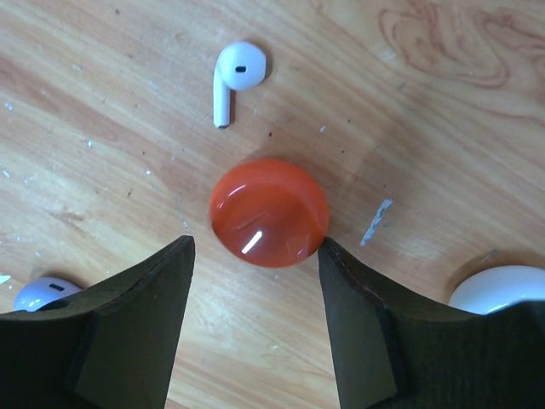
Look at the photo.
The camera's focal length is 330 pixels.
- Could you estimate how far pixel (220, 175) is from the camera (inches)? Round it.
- 6 inches
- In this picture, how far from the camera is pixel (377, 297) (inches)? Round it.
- 3 inches
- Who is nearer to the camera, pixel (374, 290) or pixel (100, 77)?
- Pixel (374, 290)
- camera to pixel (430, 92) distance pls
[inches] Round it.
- 4 inches
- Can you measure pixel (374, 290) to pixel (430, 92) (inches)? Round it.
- 3 inches
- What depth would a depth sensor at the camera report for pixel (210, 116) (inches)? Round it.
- 5 inches
